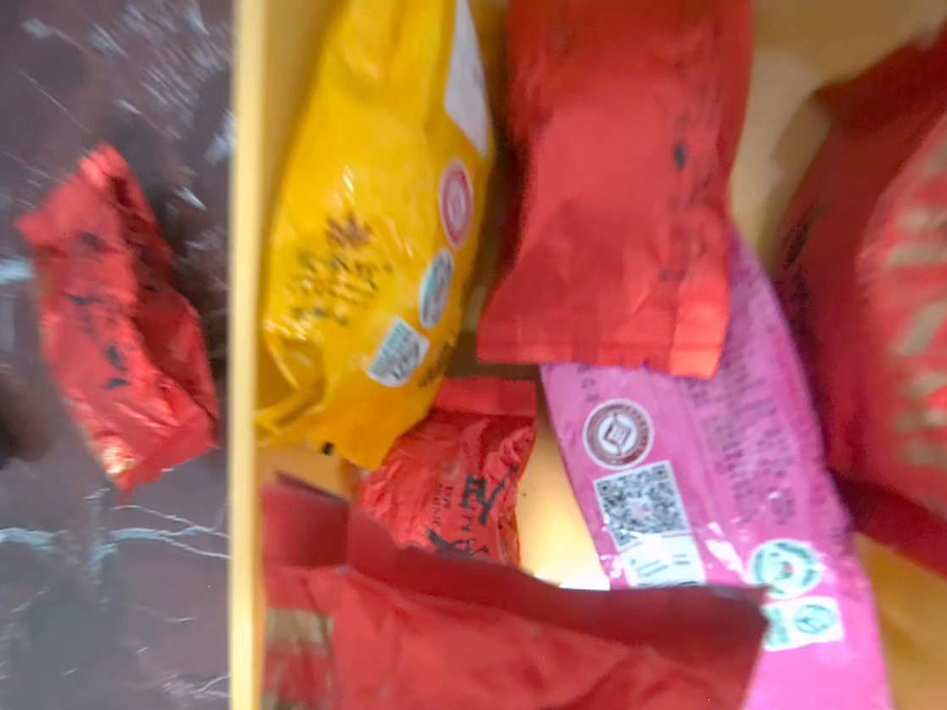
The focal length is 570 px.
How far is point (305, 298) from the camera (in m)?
0.12
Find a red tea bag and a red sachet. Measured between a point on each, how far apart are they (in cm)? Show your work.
Red tea bag: at (443, 490), depth: about 15.3 cm
Red sachet: at (121, 331), depth: about 16.8 cm
Gap across the image: about 10.3 cm
Depth gap = 16.8 - 15.3 = 1.5 cm
Straight-line distance = sqrt(gap across the image^2 + depth gap^2) = sqrt(10.3^2 + 1.5^2) = 10.4 cm
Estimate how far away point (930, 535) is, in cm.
10.9
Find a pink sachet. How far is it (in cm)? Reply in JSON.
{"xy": [703, 487], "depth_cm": 12.8}
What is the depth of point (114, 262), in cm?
16.8
